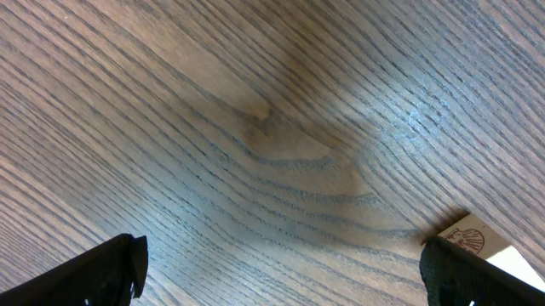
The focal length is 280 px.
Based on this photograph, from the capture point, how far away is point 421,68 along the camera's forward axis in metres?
0.127

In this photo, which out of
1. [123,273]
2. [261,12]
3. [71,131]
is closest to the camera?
[123,273]

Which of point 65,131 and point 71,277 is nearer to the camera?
point 71,277

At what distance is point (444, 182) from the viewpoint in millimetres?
139

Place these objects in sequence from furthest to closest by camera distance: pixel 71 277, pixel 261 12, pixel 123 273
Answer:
pixel 261 12
pixel 123 273
pixel 71 277

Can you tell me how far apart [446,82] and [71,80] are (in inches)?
7.40

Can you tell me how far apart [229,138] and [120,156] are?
63 millimetres

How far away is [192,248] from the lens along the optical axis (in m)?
0.162

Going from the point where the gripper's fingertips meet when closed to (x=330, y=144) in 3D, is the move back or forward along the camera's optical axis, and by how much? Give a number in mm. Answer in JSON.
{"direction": "forward", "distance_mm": 44}

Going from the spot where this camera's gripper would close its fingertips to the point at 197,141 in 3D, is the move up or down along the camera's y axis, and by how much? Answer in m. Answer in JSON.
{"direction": "up", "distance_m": 0.040}

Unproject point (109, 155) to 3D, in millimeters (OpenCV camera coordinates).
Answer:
(-91, 1, 153)

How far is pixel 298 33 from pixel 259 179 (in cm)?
7.5

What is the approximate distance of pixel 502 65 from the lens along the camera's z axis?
124 mm

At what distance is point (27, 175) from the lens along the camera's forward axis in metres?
0.160

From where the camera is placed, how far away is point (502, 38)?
12.1 centimetres

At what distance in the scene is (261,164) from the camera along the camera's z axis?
0.146 meters

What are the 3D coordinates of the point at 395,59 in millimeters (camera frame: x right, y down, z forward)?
(56, -44, 127)

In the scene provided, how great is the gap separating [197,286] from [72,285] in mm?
114

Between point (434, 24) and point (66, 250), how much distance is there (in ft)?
0.781

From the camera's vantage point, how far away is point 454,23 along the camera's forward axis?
0.122 m

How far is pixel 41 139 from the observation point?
0.505ft

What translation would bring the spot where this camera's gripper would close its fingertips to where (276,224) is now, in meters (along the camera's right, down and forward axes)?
(0.002, 0.005, 0.058)

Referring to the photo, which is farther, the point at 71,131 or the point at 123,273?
the point at 71,131

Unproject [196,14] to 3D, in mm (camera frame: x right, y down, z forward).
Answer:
(-37, -66, 131)

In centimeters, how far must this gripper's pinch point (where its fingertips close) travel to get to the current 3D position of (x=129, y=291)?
4.7

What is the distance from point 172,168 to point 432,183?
0.447ft

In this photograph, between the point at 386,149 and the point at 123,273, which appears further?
the point at 386,149
